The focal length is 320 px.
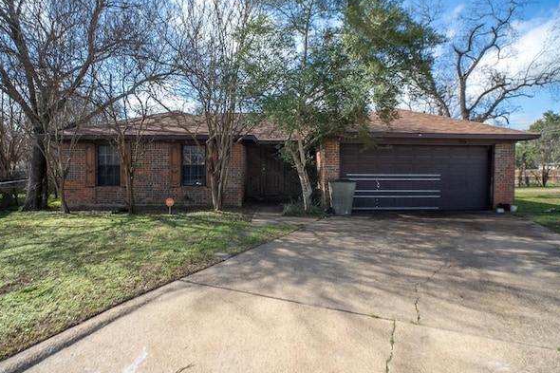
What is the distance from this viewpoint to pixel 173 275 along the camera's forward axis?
404cm

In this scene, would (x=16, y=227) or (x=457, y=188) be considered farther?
(x=457, y=188)

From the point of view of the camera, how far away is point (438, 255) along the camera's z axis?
200 inches

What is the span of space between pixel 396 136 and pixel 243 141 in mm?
5034

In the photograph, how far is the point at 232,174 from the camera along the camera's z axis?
10.6 meters

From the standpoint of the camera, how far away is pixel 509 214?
9.01 meters

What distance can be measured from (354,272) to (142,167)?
8.80m

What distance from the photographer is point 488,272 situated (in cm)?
428

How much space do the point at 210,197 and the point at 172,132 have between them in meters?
2.52

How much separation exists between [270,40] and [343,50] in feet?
5.79

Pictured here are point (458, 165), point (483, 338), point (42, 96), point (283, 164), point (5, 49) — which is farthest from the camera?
point (283, 164)

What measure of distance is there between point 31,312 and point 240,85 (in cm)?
633

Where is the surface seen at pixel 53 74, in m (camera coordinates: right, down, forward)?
(-5.17, -2.56, 7.26)

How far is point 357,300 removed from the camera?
3.43 meters

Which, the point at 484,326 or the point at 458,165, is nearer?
the point at 484,326

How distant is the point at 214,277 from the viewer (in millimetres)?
4059

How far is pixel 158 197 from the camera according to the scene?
10.9 m

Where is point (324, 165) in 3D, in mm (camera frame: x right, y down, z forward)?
(1356, -647, 9751)

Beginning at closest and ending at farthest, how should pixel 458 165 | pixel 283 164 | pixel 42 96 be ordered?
1. pixel 42 96
2. pixel 458 165
3. pixel 283 164

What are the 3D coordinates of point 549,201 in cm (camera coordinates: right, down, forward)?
(1059, 59, 1244)

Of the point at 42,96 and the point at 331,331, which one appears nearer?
the point at 331,331

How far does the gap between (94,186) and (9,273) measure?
24.4 ft

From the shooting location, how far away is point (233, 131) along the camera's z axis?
9.13 metres
